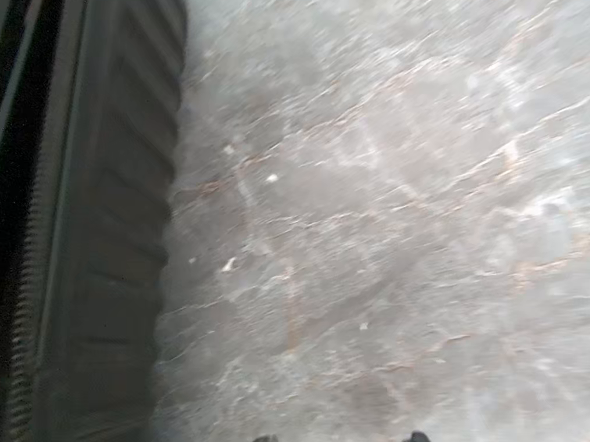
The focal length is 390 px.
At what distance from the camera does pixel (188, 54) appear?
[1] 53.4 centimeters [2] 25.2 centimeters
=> 2
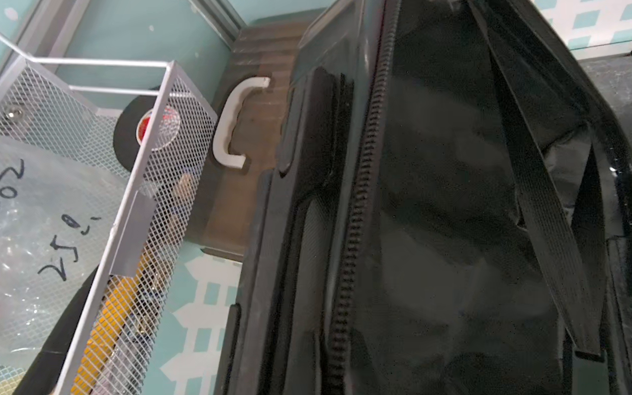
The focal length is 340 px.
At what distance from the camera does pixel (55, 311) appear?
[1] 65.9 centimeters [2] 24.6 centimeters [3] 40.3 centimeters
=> 2
